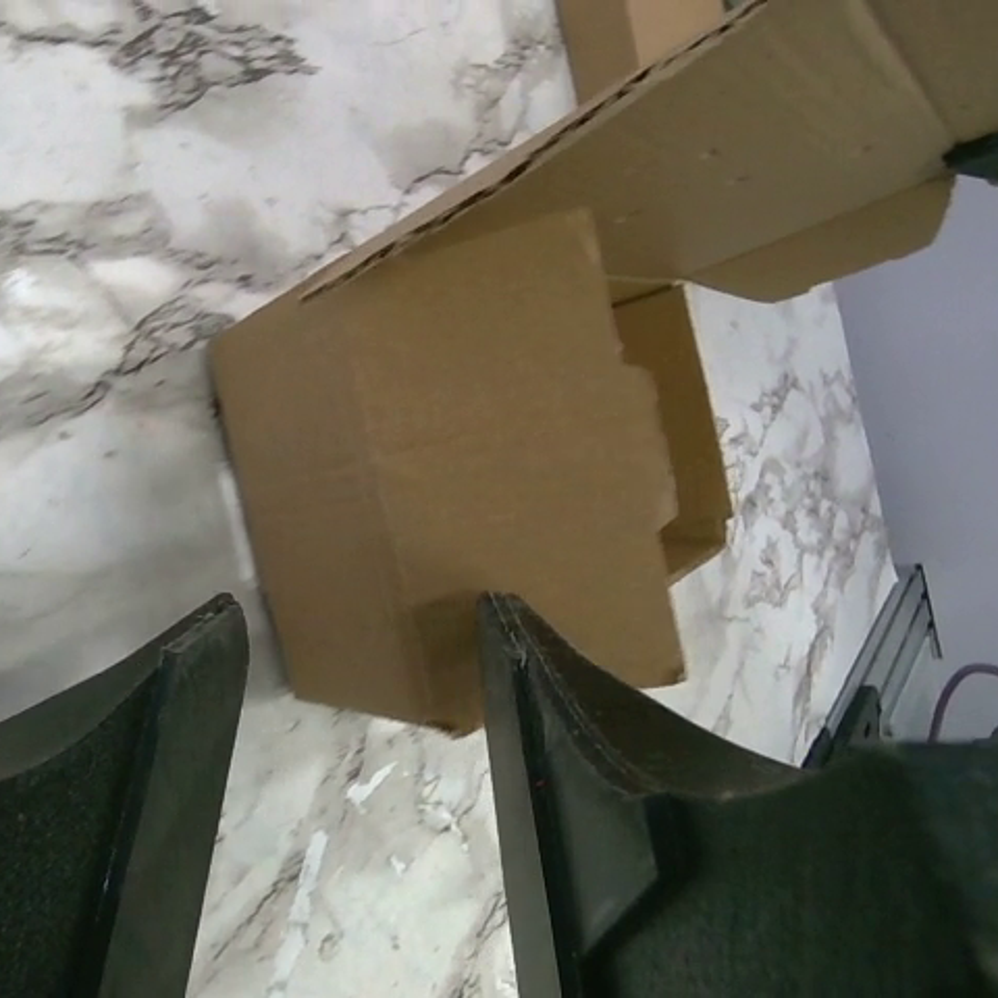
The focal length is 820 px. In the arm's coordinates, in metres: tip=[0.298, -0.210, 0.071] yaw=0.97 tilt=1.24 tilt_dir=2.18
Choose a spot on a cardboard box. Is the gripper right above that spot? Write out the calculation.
Cardboard box: at (764, 165)
Where the gripper would land: (184, 629)
Error right in the picture ≈ 0.067 m
Error up in the picture ≈ 0.098 m
Picture right, in the arm's axes = (cos(yaw), sin(yaw)) = (cos(0.97), sin(0.97)) = (0.565, 0.825)
Picture up, in the arm's axes = (-sin(yaw), cos(yaw)) = (-0.825, 0.565)
Move = error right × picture right + error up × picture up = 0.067 × (0.565, 0.825) + 0.098 × (-0.825, 0.565) = (-0.043, 0.111) m
New position = tip + move = (0.298, -0.210) + (-0.043, 0.111) = (0.255, -0.099) m
Distance to move = √((-0.043)² + 0.111²) = 0.119 m
Lined up (within 0.02 m)? 0.119 ≥ 0.02, so no
